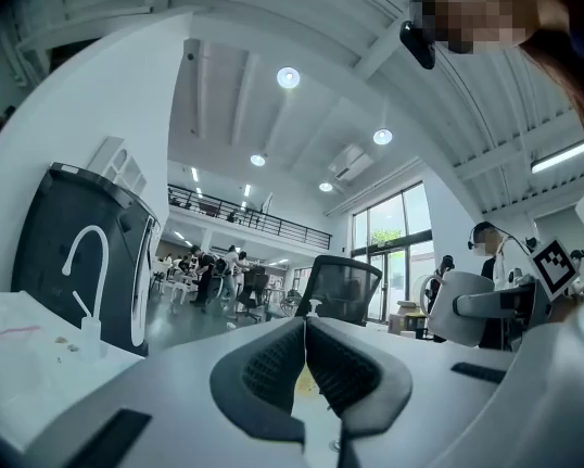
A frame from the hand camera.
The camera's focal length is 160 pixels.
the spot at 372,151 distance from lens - 5.5 m.
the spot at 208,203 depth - 6.6 m.
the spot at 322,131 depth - 5.4 m.
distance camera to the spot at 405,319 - 3.2 m.
